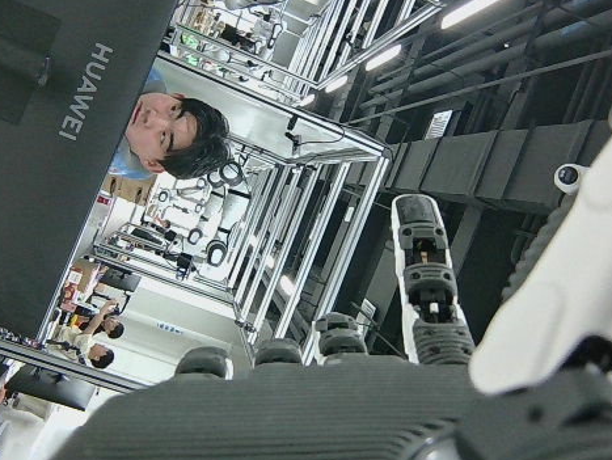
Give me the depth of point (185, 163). about 1.319m
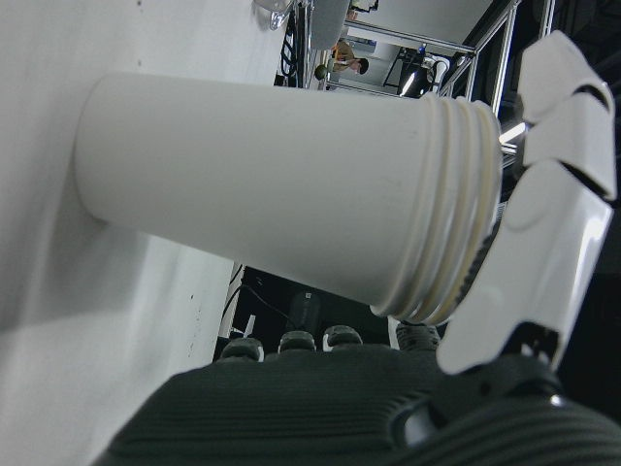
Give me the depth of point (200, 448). about 0.086m
